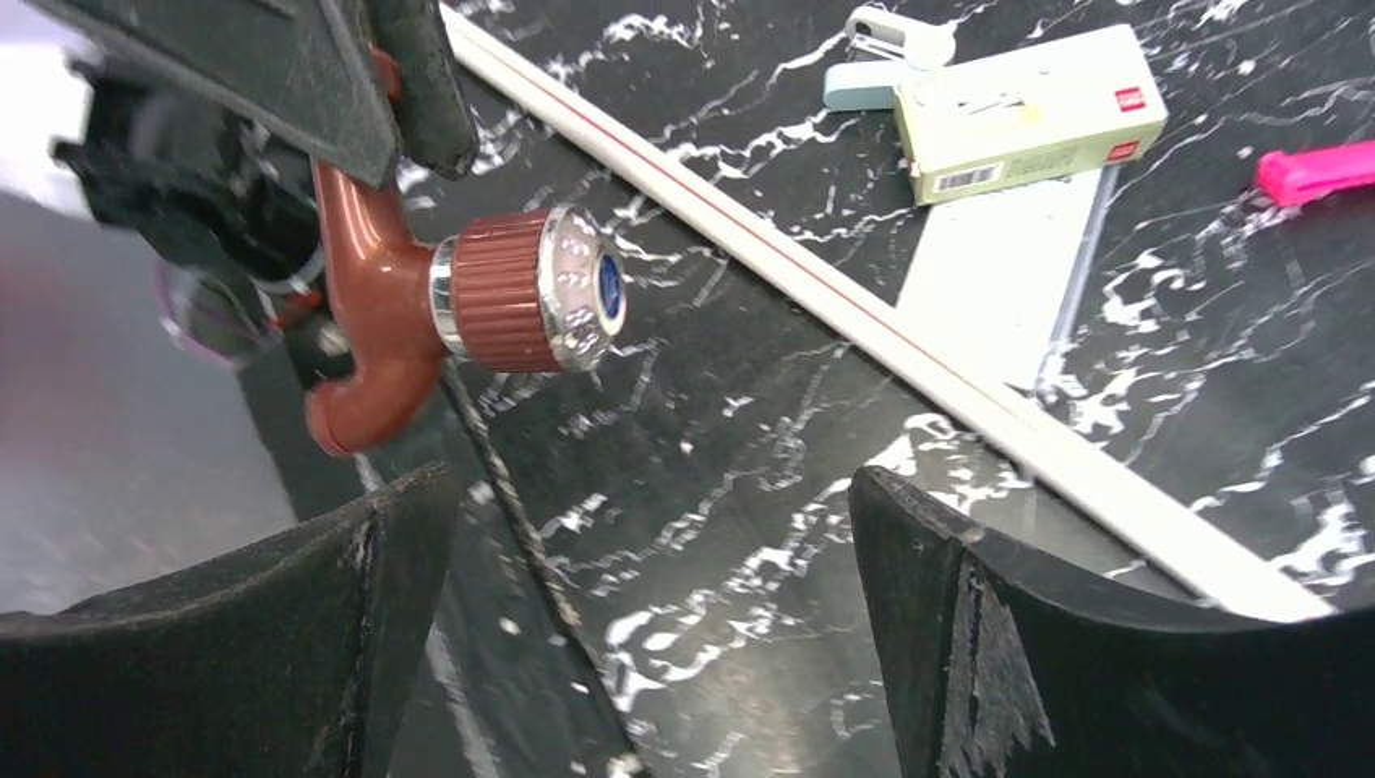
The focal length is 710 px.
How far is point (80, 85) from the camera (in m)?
0.32
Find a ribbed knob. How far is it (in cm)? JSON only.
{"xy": [537, 282], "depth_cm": 14.5}
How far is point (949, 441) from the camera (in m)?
0.34
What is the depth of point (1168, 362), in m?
0.33
